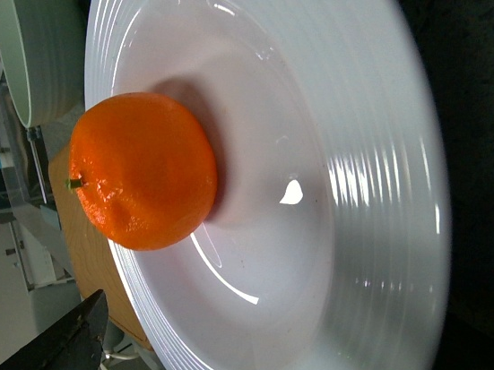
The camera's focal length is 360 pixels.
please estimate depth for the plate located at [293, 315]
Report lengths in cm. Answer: 13.3
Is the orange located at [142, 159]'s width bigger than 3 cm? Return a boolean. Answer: True
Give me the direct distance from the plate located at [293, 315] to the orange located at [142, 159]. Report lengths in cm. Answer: 8.4
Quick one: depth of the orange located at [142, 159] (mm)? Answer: 140
